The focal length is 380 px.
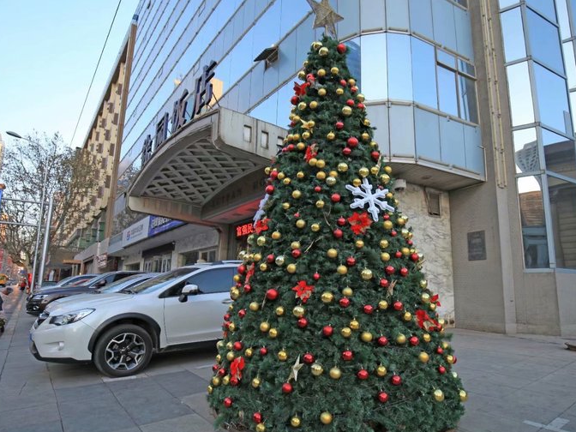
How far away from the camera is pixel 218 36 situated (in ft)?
59.1

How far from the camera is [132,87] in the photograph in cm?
4146

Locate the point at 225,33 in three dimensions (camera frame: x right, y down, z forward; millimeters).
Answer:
(-2837, -8308, 17092)

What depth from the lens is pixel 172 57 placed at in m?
25.8

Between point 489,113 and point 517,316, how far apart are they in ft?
18.7

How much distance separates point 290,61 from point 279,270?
1040 cm

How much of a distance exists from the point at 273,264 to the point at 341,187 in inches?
35.0

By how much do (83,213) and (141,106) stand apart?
17.6m

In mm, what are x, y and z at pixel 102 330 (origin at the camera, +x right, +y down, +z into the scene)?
(-2593, 1597, 5188)

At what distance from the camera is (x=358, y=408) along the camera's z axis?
2.68 meters

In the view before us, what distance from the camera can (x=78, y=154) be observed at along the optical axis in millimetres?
28879

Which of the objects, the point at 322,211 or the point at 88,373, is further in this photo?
the point at 88,373

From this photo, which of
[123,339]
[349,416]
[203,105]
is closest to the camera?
[349,416]

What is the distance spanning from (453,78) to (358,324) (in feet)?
35.4

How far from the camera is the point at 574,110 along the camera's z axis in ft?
40.9

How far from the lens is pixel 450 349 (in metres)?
3.33

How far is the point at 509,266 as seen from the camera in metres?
10.4

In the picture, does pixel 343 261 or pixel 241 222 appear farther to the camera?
pixel 241 222

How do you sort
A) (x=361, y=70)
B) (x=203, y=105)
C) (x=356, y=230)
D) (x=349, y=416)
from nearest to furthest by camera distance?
(x=349, y=416), (x=356, y=230), (x=361, y=70), (x=203, y=105)

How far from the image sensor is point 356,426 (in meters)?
2.63

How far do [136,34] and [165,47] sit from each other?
69.4 ft

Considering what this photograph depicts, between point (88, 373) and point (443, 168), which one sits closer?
point (88, 373)

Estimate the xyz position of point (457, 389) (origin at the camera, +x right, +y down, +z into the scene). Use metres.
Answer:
(1.40, 1.44, 3.25)
